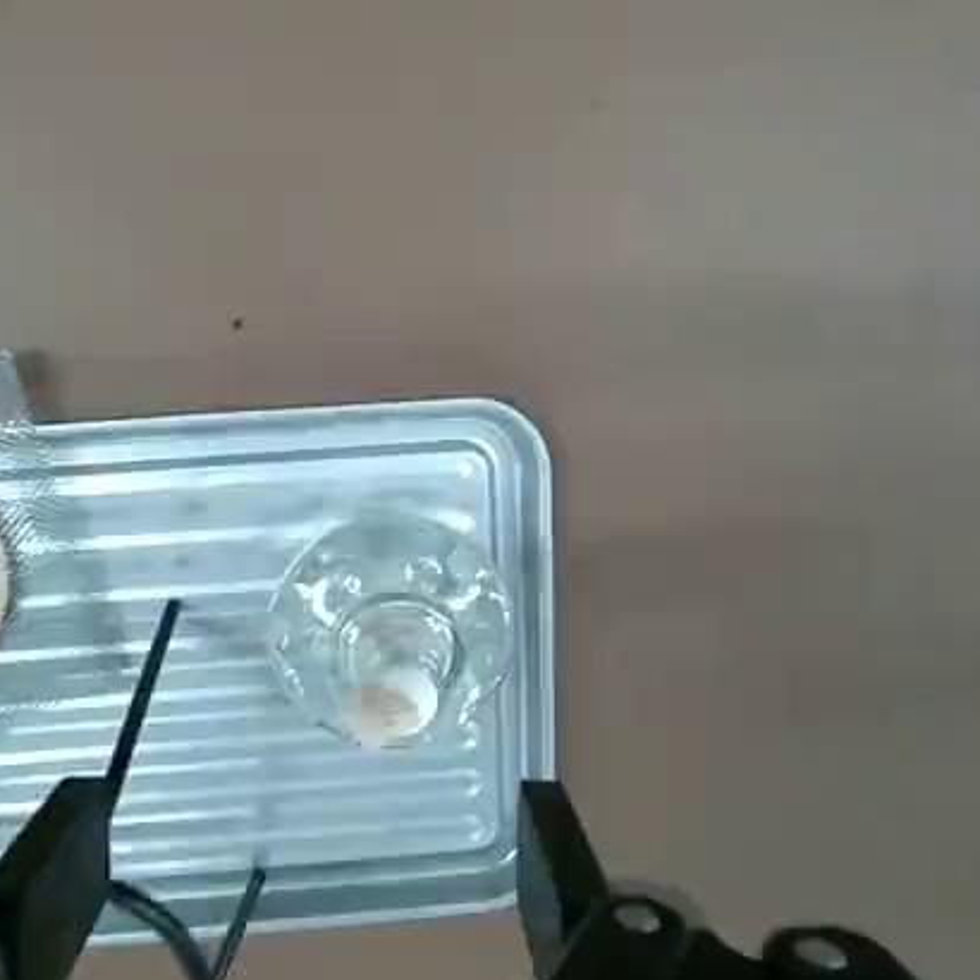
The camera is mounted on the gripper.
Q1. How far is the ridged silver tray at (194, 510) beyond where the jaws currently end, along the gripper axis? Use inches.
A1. roughly 6.9 inches

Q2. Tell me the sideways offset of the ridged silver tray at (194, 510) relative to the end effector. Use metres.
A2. left by 0.055 metres

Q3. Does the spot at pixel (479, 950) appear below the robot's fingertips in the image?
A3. yes

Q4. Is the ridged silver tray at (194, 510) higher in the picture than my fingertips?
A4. yes

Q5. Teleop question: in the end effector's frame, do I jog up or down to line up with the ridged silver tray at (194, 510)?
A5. up

